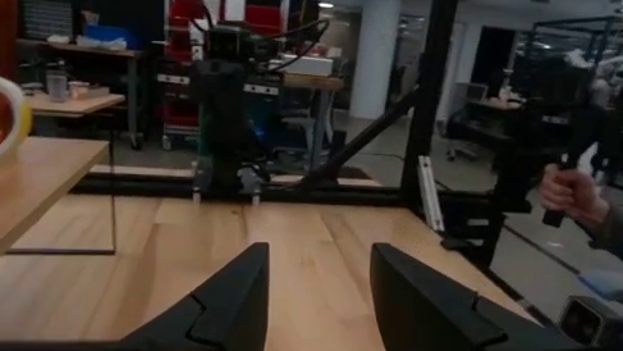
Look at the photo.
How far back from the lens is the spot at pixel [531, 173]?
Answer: 892 mm
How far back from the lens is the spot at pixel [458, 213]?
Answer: 863 mm
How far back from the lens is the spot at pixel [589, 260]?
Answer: 2757 mm
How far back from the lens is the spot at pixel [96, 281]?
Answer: 457 mm
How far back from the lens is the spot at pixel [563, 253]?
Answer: 2814 mm
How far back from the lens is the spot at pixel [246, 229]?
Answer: 646 mm
